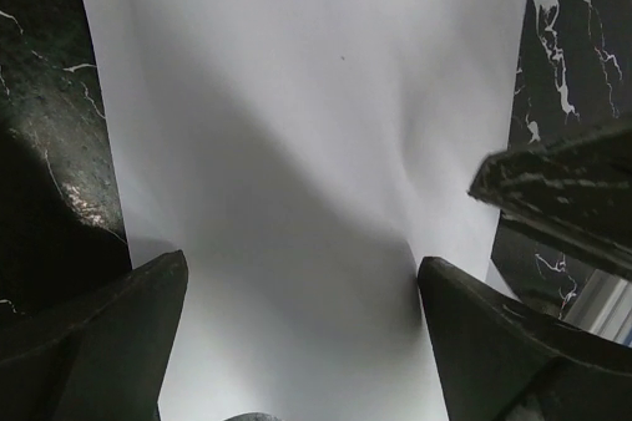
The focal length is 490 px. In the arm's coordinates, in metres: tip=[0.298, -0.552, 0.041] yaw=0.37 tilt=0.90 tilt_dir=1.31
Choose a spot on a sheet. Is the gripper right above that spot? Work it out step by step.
Sheet: pixel (307, 59)
Spot straight below the gripper: (256, 248)
Offset right in the picture ≈ 0.020 m
Offset up in the picture ≈ 0.064 m
Picture right, in the arm's axes = (cos(yaw), sin(yaw)) = (cos(0.37), sin(0.37)) = (0.932, 0.362)
Picture up, in the arm's axes = (-sin(yaw), cos(yaw)) = (-0.362, 0.932)
Move = offset right × picture right + offset up × picture up = 0.020 × (0.932, 0.362) + 0.064 × (-0.362, 0.932) = (-0.005, 0.067) m
Target = tip + move = (0.298, -0.552) + (-0.005, 0.067) = (0.293, -0.485) m
Distance to move = √((-0.005)² + 0.067²) = 0.067 m
Lined up (within 0.02 m)? 0.067 ≥ 0.02, so no
